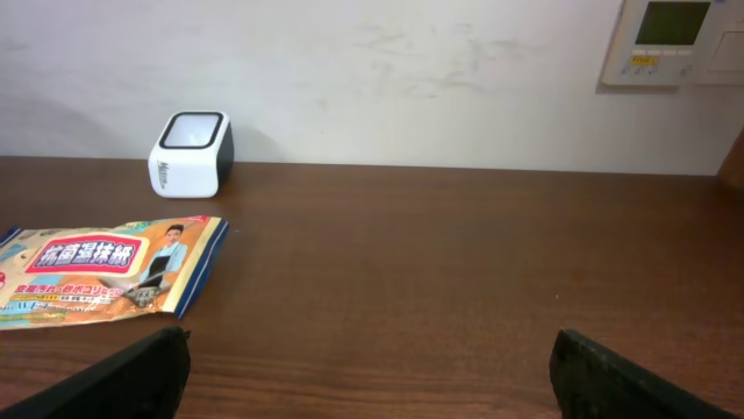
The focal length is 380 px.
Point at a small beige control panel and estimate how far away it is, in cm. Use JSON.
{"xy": [674, 36], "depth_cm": 51.9}
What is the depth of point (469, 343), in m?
0.308
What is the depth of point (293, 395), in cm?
26.5
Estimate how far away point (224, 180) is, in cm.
56.7
